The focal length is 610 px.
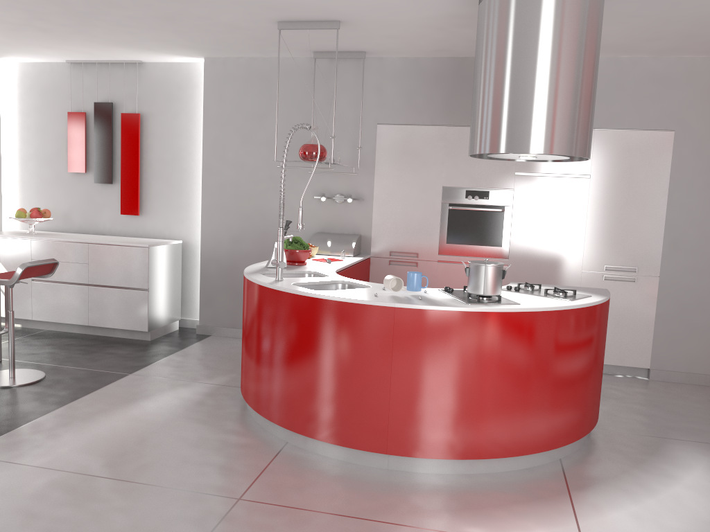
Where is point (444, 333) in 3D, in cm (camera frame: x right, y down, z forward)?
(44, 33, 304)

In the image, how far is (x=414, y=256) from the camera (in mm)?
5427

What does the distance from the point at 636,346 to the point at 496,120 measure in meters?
2.90

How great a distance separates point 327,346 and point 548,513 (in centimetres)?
131

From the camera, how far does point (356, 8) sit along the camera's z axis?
3971 millimetres

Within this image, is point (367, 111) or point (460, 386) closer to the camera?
point (460, 386)

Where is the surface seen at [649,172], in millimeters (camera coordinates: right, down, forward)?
(2366, -755, 4942)

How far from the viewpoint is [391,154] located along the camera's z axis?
17.6 feet

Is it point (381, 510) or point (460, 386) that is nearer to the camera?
point (381, 510)

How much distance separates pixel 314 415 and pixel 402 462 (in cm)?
52

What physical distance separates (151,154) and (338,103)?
6.59ft

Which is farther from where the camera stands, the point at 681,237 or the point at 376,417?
the point at 681,237

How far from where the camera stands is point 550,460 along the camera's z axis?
133 inches

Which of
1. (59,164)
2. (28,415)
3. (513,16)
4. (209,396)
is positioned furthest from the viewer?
(59,164)

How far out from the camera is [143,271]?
216 inches

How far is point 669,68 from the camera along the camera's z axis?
4837 mm

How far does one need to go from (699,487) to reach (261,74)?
4.56 m

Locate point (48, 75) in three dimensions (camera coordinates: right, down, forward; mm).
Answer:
(-3111, -1941, 6249)

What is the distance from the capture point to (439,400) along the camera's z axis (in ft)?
10.1

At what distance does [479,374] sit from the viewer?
10.1ft

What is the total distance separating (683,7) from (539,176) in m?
1.72

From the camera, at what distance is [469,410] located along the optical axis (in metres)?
3.09

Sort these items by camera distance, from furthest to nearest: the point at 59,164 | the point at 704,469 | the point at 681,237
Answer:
the point at 59,164 > the point at 681,237 > the point at 704,469
